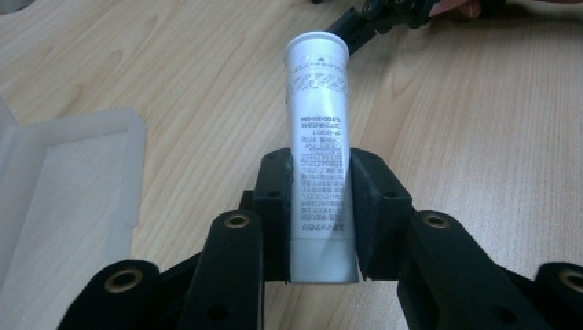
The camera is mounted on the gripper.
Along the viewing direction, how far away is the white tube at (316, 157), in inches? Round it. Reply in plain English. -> The estimated depth of the white tube at (316, 157) from the camera is 4 in.
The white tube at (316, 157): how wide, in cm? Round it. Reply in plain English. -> Measured across, the white tube at (316, 157) comes to 2 cm.
